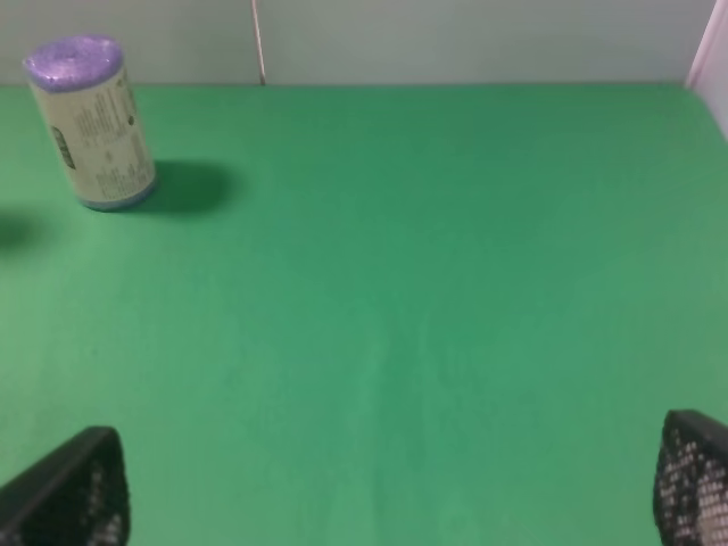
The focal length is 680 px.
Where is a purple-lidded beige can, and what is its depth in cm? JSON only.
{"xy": [76, 73], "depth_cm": 43.5}
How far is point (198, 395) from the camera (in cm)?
39.4
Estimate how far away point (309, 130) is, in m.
0.58
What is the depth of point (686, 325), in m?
0.43
